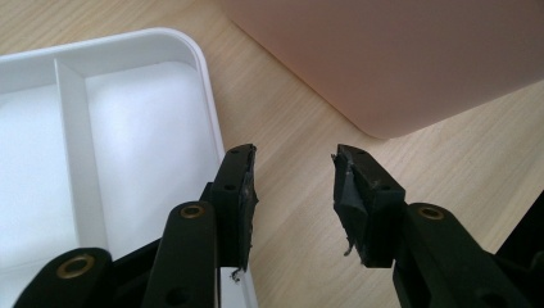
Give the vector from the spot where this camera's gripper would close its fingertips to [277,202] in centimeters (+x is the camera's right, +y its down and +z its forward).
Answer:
(-0.6, 2.1, 5.4)

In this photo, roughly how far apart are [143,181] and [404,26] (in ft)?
0.503

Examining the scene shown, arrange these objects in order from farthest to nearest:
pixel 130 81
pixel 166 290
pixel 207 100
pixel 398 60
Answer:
pixel 130 81 → pixel 207 100 → pixel 398 60 → pixel 166 290

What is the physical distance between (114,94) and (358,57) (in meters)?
0.146

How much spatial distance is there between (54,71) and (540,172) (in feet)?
1.002

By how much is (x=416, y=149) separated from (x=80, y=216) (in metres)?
0.196

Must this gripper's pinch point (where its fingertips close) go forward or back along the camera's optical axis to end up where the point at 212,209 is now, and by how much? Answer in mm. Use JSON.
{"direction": "back", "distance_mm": 41}

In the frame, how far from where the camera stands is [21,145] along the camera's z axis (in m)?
0.166

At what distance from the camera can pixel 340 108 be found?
6.65 inches

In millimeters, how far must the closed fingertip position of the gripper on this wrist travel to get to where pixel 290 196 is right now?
58

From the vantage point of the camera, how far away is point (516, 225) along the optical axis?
17.2 cm

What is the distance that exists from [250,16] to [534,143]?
19.8 cm

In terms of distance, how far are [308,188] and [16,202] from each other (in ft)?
0.563

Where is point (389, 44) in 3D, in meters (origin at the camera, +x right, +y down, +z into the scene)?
(0.044, -0.041, 0.103)

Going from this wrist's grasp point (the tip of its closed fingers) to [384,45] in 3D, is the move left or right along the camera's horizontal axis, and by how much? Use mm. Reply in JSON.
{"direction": "right", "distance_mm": 33}

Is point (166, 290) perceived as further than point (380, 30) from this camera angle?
No

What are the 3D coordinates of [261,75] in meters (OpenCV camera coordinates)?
(-0.007, -0.051, 0.180)

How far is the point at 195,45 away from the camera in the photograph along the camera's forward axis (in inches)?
5.95

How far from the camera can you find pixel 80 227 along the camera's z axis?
13.9 cm

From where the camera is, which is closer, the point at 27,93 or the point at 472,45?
the point at 472,45

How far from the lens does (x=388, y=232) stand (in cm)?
7.8

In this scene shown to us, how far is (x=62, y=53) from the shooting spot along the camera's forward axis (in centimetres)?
14.8

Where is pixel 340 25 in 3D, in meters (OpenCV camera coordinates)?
(0.028, -0.053, 0.113)

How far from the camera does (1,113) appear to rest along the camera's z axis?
16.8 centimetres

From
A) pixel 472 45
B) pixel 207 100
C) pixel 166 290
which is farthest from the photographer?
pixel 207 100

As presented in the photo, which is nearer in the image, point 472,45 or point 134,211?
point 472,45

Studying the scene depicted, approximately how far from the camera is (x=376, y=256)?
0.264 feet
